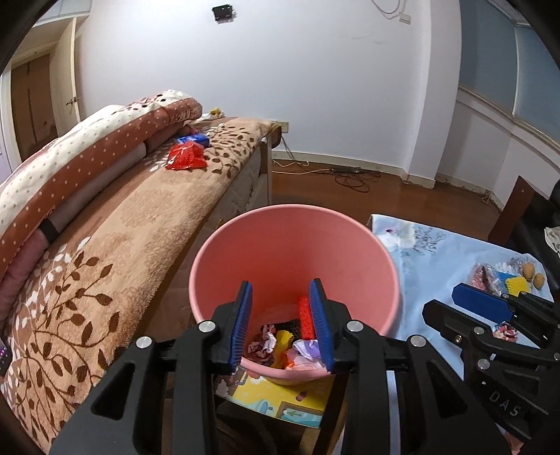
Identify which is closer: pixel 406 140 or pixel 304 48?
pixel 304 48

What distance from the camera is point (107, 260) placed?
0.23 meters

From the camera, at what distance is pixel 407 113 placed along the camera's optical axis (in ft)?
4.12

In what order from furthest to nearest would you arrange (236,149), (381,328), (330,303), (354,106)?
(354,106)
(236,149)
(381,328)
(330,303)

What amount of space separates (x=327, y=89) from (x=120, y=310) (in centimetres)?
165.0

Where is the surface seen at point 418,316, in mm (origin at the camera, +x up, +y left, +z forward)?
(-101, -162, 202)

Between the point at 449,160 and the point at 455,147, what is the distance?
0.15 metres

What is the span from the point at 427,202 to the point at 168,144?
1.66m

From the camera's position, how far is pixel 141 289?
0.22 m

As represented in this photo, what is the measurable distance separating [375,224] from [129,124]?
1.861ft

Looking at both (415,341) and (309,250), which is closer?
(415,341)

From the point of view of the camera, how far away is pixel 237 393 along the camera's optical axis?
11.64 inches

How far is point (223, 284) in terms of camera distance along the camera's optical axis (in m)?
0.27

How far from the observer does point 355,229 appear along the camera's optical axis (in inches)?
10.72

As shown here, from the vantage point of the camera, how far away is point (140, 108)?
0.41 metres

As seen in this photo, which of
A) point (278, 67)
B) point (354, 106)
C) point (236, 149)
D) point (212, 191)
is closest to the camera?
point (212, 191)

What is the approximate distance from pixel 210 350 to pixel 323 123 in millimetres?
1679

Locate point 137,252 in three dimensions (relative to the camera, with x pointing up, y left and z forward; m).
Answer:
(-0.031, 0.203, 0.257)

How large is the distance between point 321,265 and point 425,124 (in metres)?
1.56

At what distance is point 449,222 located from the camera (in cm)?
120.0

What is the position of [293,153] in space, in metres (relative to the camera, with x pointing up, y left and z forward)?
(0.621, -0.106, 1.645)

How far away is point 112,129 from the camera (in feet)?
1.08

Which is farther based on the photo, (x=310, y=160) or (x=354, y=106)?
(x=310, y=160)
